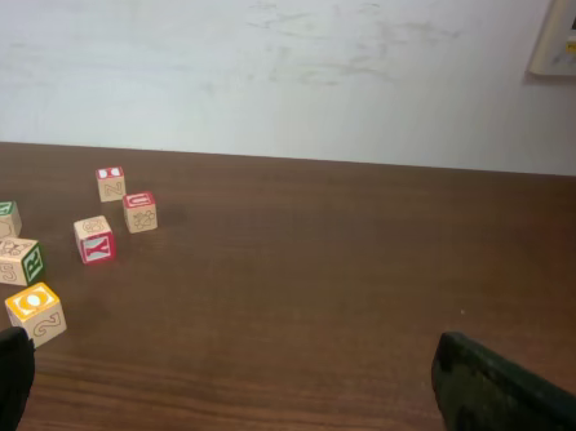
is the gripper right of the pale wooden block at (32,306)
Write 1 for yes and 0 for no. 1
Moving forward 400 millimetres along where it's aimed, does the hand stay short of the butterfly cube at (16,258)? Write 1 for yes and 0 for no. 0
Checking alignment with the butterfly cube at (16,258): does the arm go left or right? left
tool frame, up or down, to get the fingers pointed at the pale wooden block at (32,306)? down
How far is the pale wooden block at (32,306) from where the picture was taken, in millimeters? about 303 millimetres
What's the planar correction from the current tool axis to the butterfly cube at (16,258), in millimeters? 183 millimetres left, 122 millimetres down
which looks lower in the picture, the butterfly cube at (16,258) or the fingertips the fingertips
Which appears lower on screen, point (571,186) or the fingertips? the fingertips
